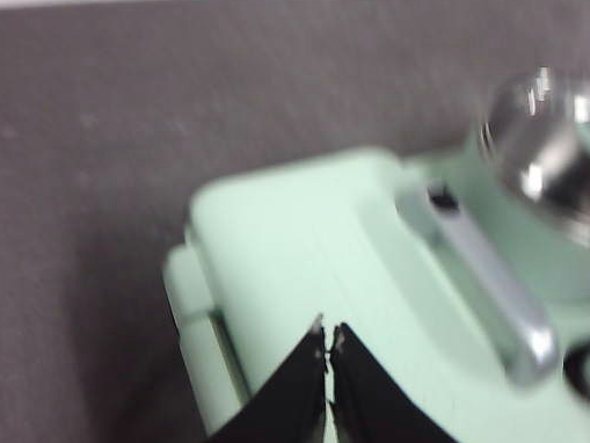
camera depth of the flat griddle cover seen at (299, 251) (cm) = 33.4
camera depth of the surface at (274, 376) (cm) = 9.5
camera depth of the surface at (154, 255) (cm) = 42.0
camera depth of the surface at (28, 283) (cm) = 39.5
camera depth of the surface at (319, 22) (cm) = 64.0
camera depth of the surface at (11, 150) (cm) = 46.5
